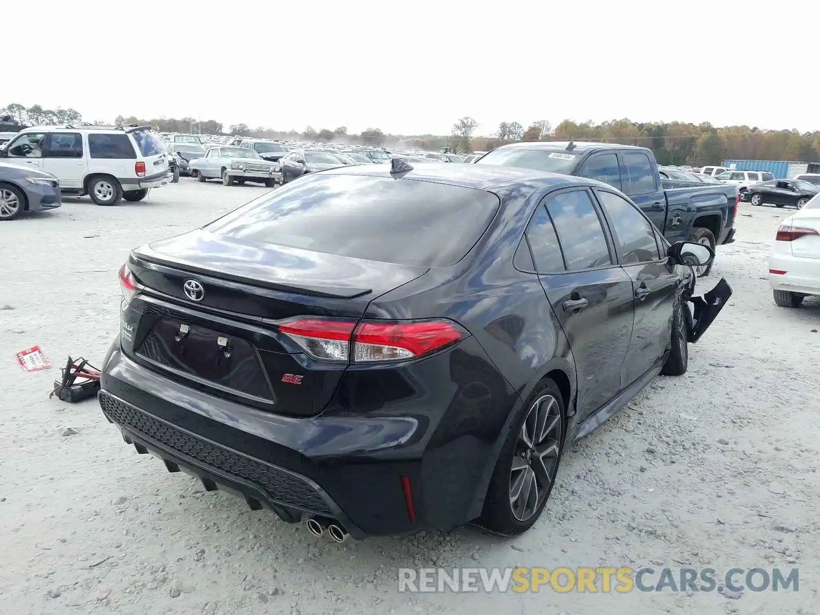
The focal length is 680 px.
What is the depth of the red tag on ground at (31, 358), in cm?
510.9
